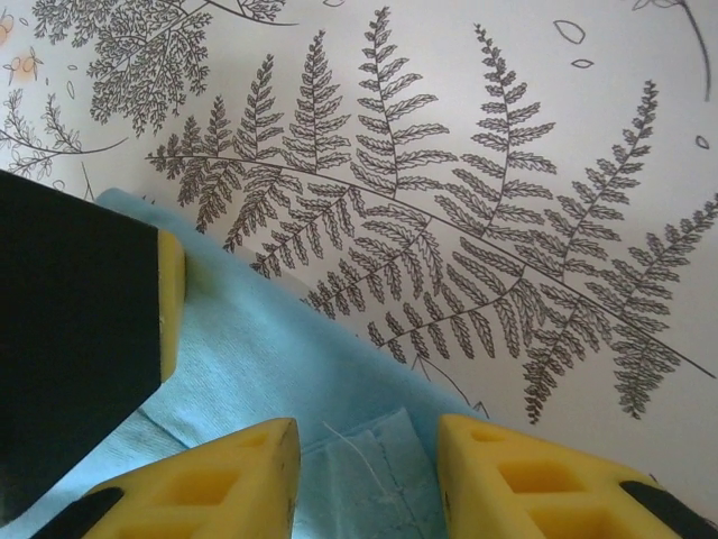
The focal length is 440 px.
How far away does the surface at (176, 398) sit from the point where this was shot?
12.0 centimetres
How much deeper does the surface at (401, 407) sit in the image than the surface at (146, 480)?
3.6 centimetres
How far does the surface at (434, 455) lie from the point of view of this shot?
9.7 centimetres
In three-dimensional space, how far apart are the surface at (476, 371) and the surface at (417, 81)?
7.6 centimetres
How far from the camera would you say the surface at (472, 65) is?
11.1 centimetres
I'd like the distance from the camera to the surface at (417, 81).
11.6 centimetres
Looking at this photo, what's the depth of the surface at (476, 371)?
10.0 centimetres
If you measured straight from the surface at (146, 480) to the surface at (176, 398) with a ruler, what would you get?
5.7 centimetres
